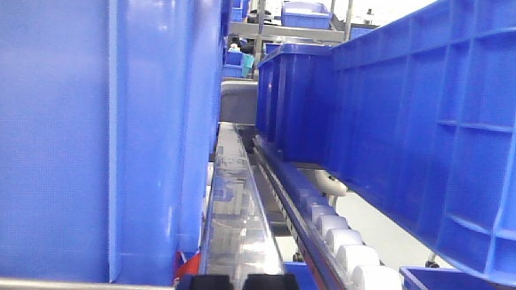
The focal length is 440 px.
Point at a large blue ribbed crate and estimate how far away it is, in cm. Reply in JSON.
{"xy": [296, 88], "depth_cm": 59.5}
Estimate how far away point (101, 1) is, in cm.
18.4
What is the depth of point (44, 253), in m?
0.220
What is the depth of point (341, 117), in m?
0.568
